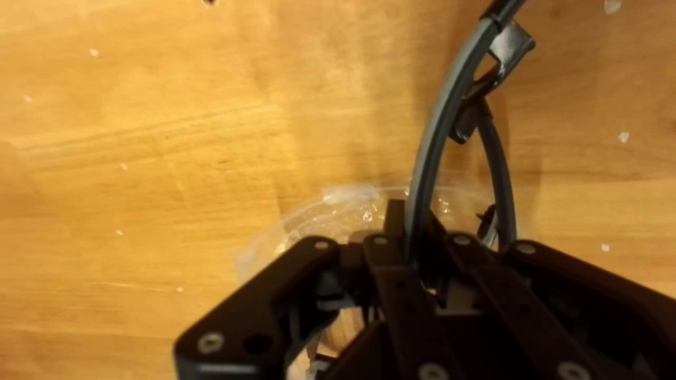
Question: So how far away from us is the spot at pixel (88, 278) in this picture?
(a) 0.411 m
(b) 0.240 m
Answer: a

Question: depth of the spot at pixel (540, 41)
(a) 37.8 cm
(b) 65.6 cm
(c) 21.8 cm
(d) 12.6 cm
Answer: c

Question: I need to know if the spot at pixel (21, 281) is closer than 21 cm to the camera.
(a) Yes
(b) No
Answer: b

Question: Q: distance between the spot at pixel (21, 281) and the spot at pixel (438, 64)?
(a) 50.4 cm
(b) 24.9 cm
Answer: a

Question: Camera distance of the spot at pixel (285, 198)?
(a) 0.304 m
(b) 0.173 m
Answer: a

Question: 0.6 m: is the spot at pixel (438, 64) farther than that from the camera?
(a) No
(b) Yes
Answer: a

